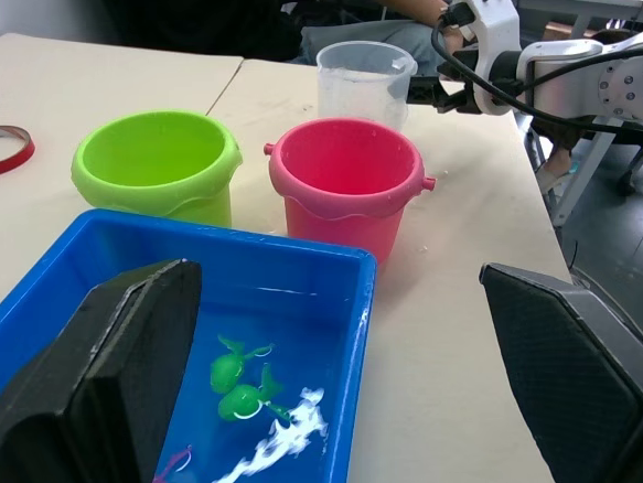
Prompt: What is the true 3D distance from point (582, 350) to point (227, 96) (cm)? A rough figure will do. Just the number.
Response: 61

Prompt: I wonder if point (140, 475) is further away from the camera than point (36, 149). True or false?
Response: false

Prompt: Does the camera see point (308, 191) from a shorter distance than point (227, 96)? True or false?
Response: true

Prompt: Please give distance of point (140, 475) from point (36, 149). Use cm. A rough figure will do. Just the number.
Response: 54

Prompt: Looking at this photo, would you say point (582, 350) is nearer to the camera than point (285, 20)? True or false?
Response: true

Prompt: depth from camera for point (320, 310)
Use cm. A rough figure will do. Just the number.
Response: 28

